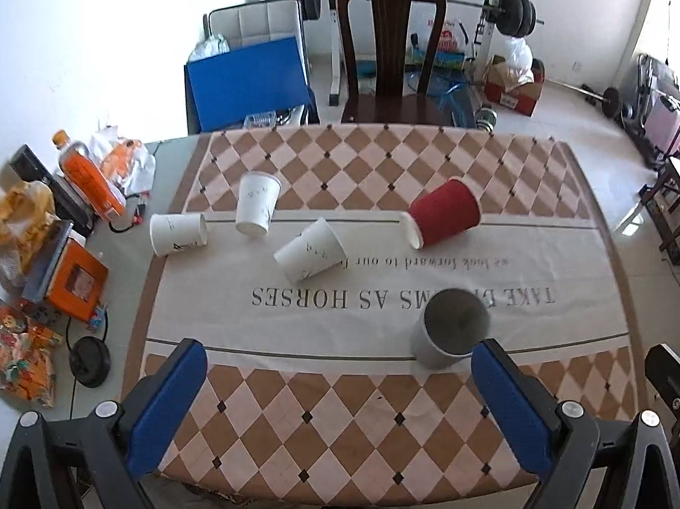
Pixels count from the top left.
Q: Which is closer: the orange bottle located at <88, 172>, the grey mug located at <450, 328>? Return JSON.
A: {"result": "grey mug"}
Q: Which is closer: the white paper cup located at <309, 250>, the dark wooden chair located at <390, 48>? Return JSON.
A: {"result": "white paper cup"}
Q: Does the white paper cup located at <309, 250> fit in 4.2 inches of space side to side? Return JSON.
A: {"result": true}
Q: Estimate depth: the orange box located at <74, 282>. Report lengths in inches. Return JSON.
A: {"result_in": 16.9}
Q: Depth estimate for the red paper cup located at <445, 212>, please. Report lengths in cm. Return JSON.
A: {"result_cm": 46.1}
